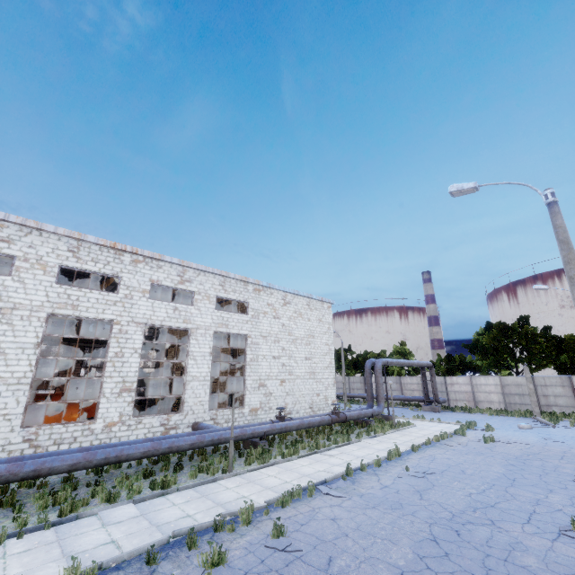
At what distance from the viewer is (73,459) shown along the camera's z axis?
33.4ft

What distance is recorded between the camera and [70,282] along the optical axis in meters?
23.7

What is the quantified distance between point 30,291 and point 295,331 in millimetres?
17763

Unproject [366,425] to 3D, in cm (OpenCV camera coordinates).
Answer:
(623, 1094, 2280)

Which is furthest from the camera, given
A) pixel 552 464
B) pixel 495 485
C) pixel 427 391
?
pixel 427 391

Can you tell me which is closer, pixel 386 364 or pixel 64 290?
pixel 64 290

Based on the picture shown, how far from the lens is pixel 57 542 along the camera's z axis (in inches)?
284

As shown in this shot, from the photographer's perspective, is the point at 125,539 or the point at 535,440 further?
the point at 535,440

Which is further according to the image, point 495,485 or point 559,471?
point 559,471

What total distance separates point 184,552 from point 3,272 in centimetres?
2444

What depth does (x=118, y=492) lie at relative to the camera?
31.1 ft

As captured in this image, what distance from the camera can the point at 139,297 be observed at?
1706cm

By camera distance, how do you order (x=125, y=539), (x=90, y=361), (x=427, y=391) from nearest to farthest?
(x=125, y=539) < (x=90, y=361) < (x=427, y=391)

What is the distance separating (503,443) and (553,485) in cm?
746

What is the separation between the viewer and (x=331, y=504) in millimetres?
9234

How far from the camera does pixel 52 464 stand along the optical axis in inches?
385

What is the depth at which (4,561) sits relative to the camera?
6492 mm

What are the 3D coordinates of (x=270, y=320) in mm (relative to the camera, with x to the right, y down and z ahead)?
(-1369, 2700, 23672)

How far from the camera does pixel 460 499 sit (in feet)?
31.4

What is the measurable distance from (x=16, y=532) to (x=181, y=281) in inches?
527

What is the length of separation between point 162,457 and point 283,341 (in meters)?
12.3

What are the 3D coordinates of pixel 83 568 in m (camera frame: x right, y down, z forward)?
(-4.27, 5.87, 6.01)

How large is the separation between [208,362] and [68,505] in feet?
35.4
